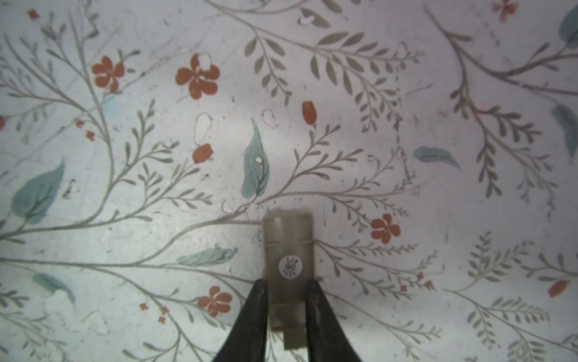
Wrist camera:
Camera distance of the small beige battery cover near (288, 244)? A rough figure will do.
9 cm

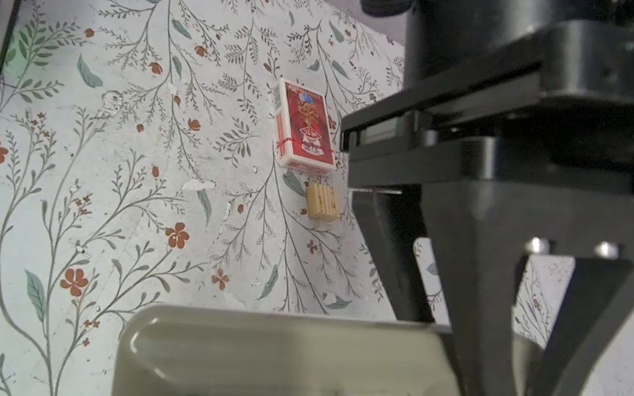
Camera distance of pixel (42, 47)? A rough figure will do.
28 cm

